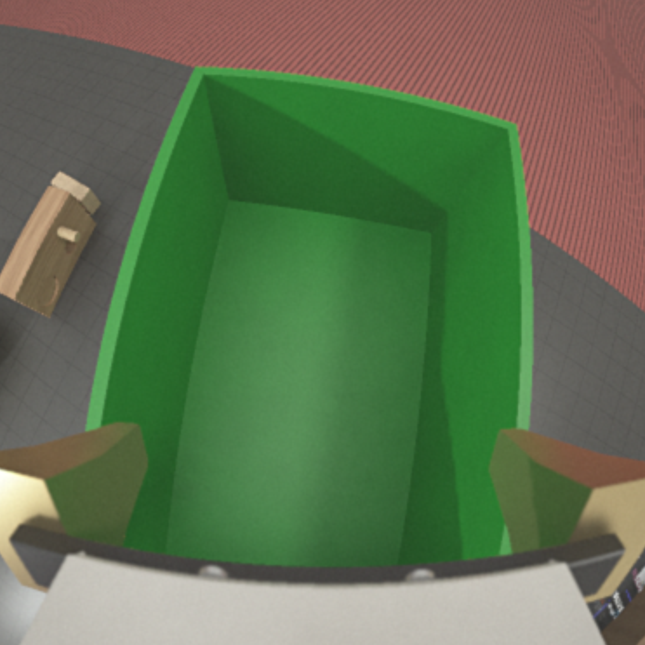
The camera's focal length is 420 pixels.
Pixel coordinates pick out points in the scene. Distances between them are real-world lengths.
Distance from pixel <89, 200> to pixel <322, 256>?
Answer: 247 millimetres
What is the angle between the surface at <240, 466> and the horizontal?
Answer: 0 deg
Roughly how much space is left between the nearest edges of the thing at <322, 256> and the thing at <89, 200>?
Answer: 135 millimetres
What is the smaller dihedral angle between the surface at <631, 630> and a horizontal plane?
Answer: 75 deg
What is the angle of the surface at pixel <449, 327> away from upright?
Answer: 0 deg
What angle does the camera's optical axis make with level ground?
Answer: 75 deg
